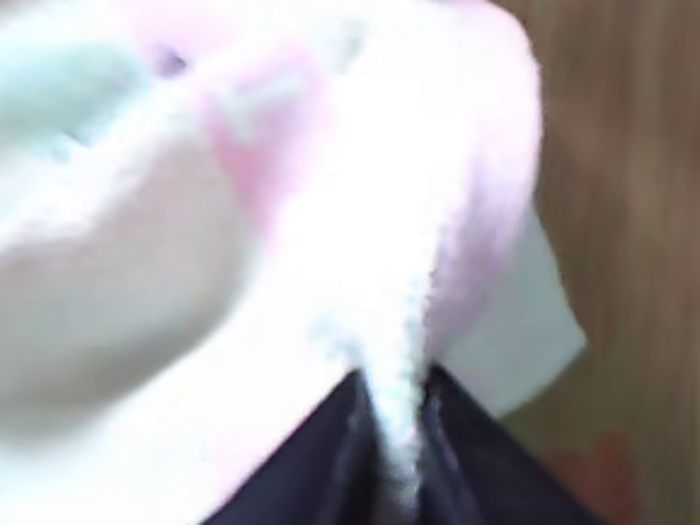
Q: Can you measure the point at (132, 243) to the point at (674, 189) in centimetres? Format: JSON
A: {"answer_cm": 12.7}
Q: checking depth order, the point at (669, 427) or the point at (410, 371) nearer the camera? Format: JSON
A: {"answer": "point at (410, 371)"}
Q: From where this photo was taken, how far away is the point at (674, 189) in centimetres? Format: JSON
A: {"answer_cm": 25.8}
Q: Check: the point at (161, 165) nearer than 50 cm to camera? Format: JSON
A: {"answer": true}
